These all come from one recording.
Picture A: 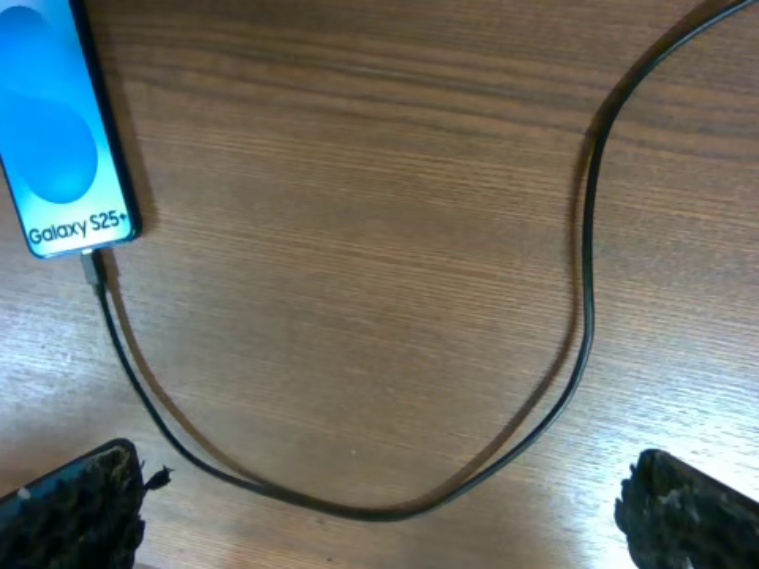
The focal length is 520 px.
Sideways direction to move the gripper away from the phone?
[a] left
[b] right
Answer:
b
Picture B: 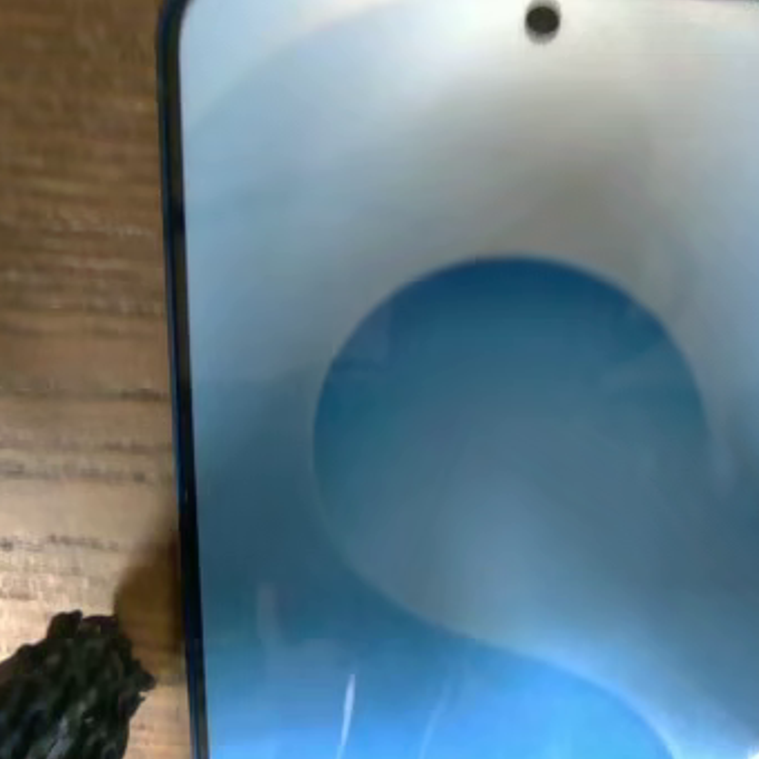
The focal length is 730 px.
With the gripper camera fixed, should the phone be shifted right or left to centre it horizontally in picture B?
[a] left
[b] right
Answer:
a
